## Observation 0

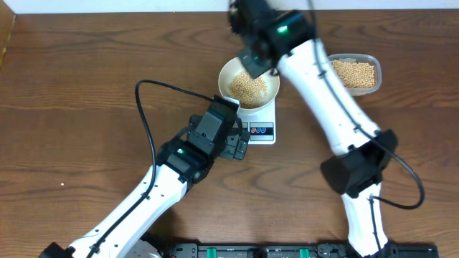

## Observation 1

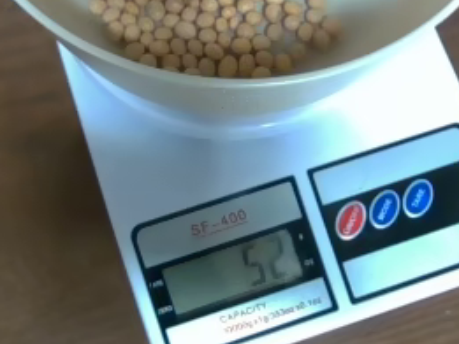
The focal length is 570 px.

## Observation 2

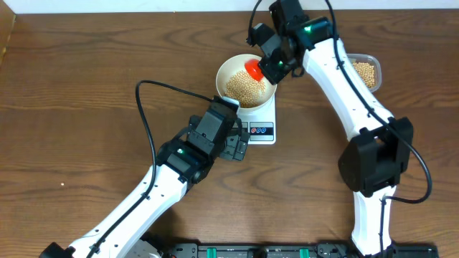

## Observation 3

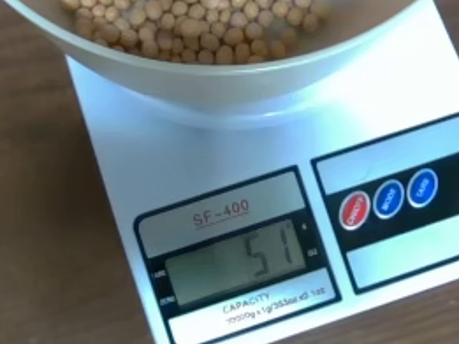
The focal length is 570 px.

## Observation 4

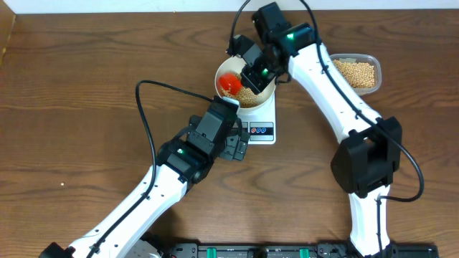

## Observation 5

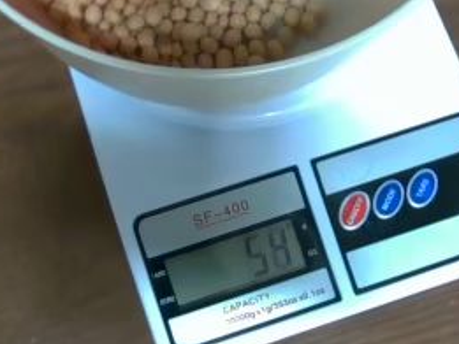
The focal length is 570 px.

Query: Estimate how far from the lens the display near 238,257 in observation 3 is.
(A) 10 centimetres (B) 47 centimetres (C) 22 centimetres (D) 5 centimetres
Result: (C) 22 centimetres
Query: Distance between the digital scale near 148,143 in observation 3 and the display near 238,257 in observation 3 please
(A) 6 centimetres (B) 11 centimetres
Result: (A) 6 centimetres
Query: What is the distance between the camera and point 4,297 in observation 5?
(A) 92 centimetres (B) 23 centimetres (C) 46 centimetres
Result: (B) 23 centimetres
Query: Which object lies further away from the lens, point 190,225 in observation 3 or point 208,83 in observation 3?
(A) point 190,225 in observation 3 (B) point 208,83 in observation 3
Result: (A) point 190,225 in observation 3
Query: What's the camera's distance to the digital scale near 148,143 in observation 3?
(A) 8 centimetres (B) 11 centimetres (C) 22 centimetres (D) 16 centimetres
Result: (C) 22 centimetres
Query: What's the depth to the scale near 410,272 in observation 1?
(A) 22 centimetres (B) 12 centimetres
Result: (A) 22 centimetres
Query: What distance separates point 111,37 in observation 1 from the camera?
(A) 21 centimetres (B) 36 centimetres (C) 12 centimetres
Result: (A) 21 centimetres
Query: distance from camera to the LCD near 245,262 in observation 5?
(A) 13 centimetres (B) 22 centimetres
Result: (B) 22 centimetres
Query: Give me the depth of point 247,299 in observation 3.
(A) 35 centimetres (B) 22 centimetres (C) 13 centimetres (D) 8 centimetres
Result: (B) 22 centimetres
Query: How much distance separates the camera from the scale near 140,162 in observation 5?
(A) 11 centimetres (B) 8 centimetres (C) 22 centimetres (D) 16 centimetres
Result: (C) 22 centimetres
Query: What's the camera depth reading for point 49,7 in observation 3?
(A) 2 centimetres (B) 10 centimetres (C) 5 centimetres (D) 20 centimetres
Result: (D) 20 centimetres
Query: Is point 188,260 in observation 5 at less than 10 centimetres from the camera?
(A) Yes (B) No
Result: (B) No
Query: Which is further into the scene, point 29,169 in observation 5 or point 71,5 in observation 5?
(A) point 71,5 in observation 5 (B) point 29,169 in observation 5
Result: (B) point 29,169 in observation 5
